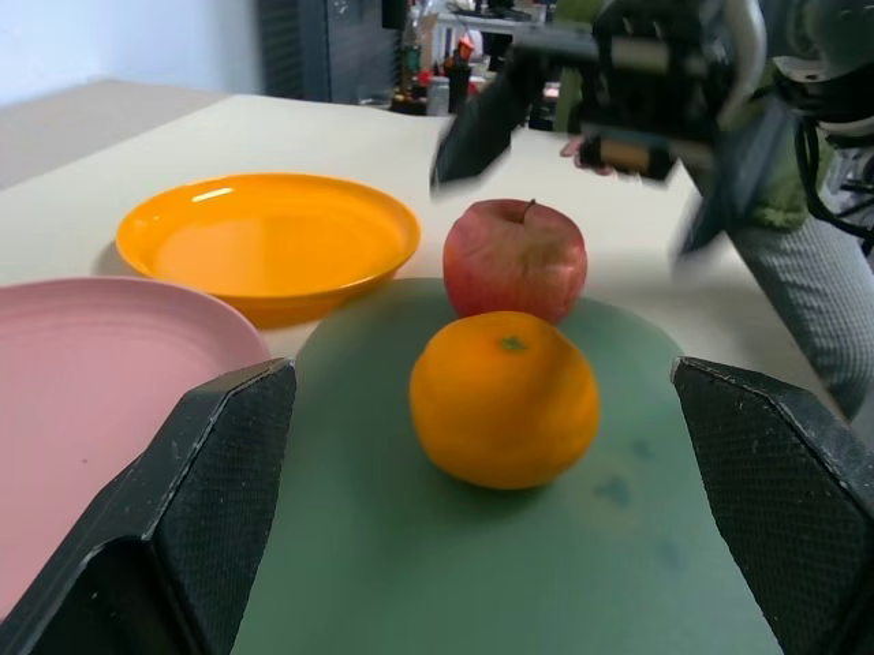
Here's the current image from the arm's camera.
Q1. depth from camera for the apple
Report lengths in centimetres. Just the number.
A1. 26.3

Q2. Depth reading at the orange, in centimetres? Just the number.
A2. 18.9

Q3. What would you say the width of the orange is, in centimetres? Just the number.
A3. 7.1

